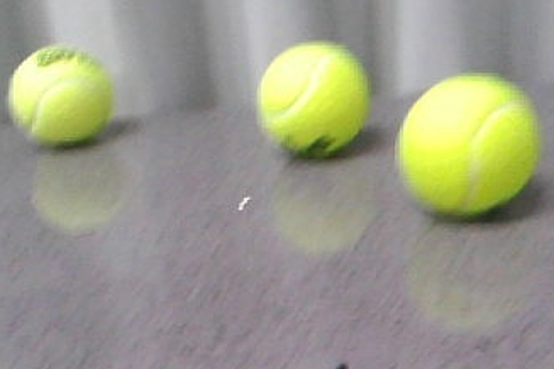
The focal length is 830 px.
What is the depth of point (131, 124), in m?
0.641
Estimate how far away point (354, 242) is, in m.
0.404
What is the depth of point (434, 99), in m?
0.401
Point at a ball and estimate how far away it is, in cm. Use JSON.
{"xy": [312, 88], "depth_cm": 49.7}
